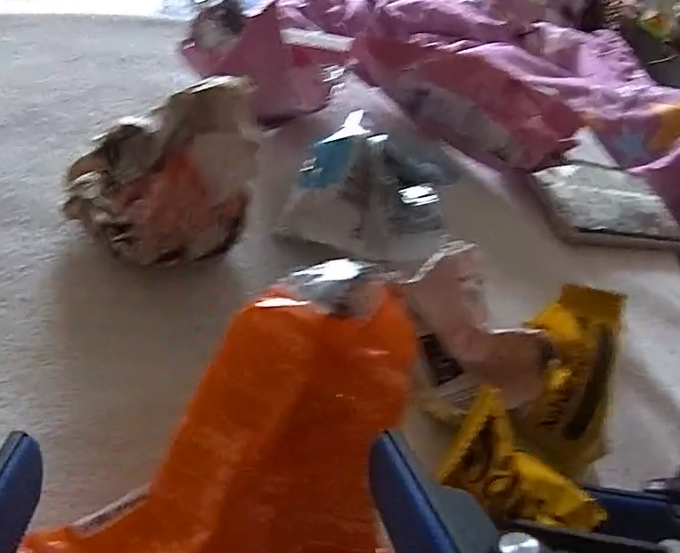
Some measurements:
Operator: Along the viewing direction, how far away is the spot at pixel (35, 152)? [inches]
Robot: About 8.3 in
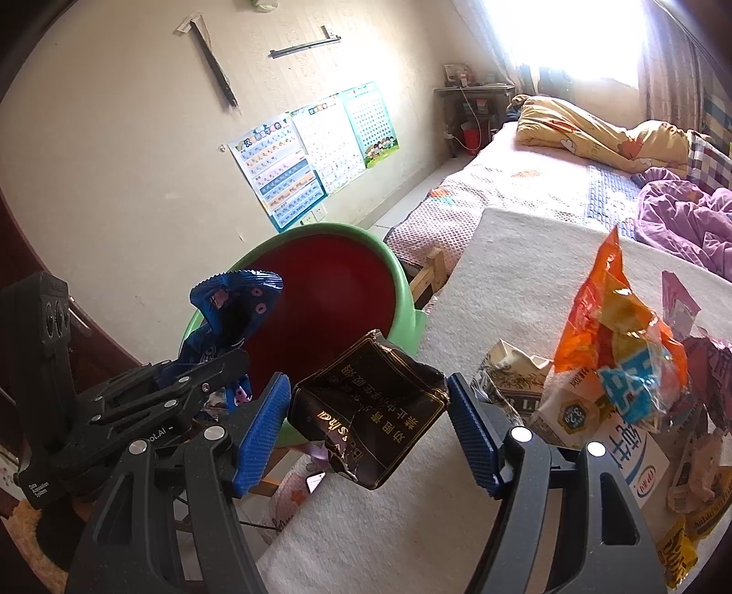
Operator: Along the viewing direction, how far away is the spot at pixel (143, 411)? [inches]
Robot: About 3.6 in
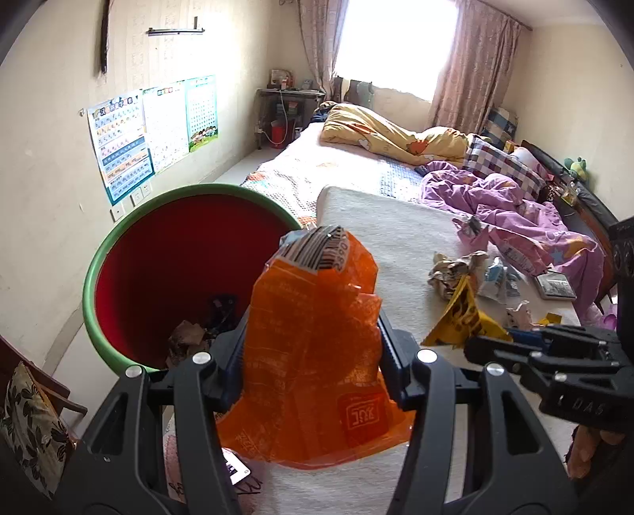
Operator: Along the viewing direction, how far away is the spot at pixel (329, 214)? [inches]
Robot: About 14.2 in
